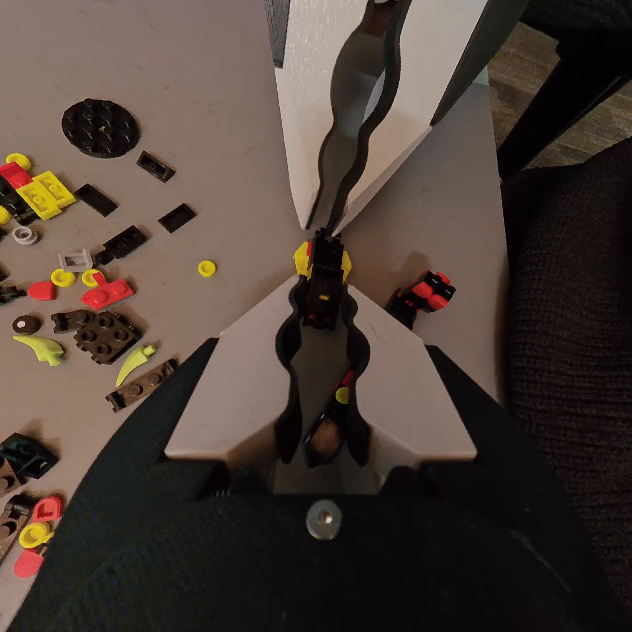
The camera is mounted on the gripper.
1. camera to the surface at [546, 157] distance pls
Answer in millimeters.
1348
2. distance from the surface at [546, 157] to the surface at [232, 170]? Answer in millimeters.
1757
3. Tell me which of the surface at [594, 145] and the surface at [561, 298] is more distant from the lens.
surface at [594, 145]
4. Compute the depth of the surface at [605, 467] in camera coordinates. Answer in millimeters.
130
